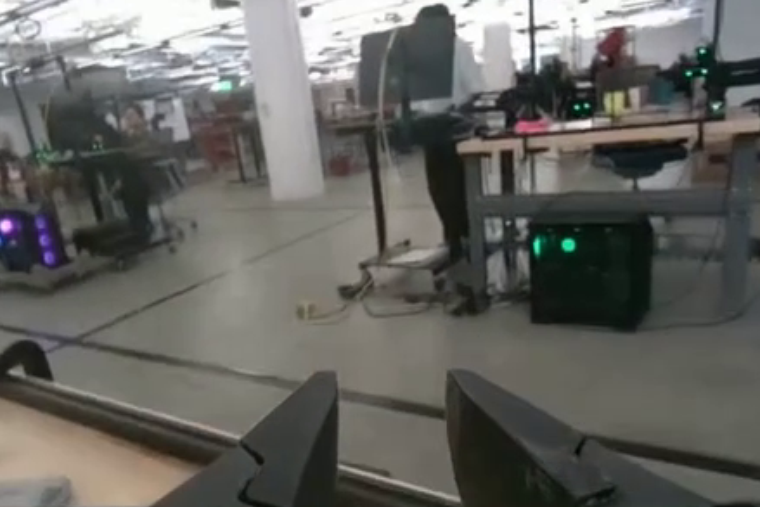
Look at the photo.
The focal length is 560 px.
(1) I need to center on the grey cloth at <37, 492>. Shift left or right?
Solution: Left.
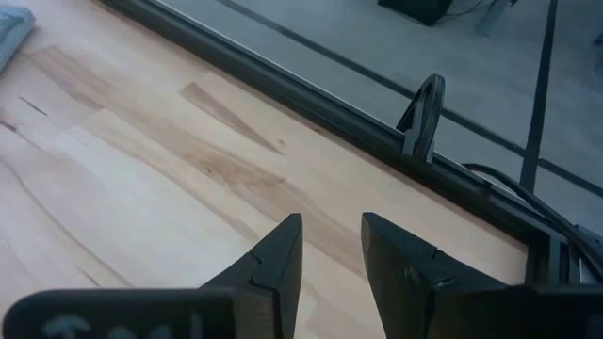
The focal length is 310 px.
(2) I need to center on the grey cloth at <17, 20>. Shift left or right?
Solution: Left.
